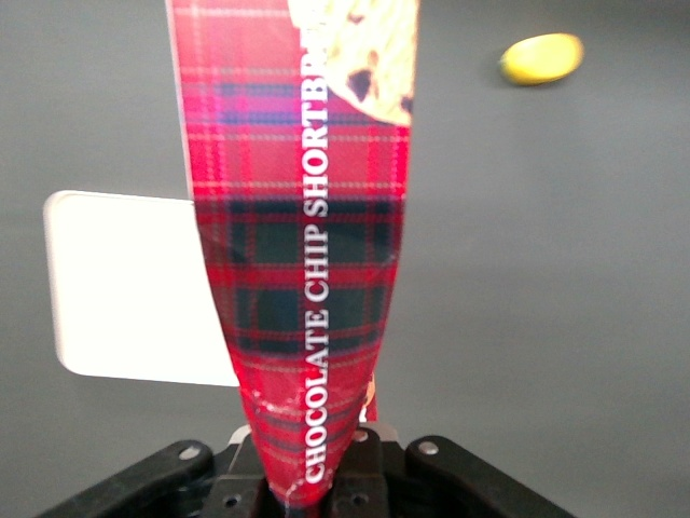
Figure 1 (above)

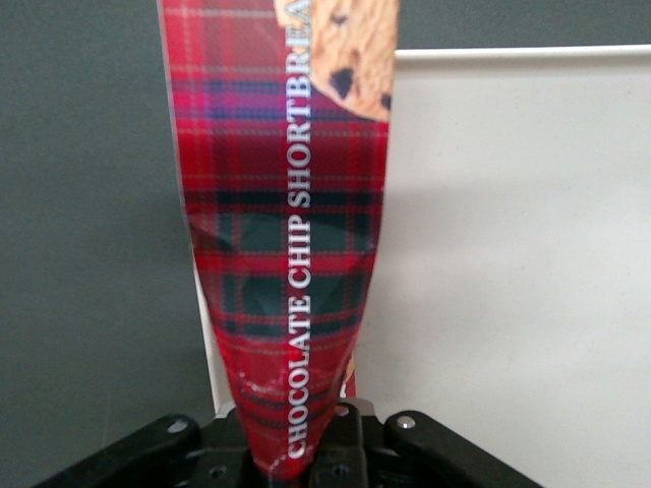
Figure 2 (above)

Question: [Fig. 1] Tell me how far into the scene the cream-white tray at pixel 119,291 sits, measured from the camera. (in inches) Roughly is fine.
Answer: 21 inches

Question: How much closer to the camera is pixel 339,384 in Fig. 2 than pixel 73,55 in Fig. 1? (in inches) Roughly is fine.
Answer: 15 inches

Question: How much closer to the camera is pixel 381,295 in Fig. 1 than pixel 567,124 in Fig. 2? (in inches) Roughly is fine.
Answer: 4 inches

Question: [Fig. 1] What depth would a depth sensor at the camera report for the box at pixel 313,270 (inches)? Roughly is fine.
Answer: 3 inches

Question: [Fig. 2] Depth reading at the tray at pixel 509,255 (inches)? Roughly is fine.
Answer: 7 inches

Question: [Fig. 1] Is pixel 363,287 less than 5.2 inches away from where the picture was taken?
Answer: yes

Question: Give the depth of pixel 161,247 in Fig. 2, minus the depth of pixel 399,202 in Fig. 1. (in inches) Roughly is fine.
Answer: 4 inches

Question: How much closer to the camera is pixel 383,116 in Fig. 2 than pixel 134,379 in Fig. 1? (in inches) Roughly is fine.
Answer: 19 inches

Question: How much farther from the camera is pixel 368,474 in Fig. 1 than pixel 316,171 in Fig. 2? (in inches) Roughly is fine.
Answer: 1 inch

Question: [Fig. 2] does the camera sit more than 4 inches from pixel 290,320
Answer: no

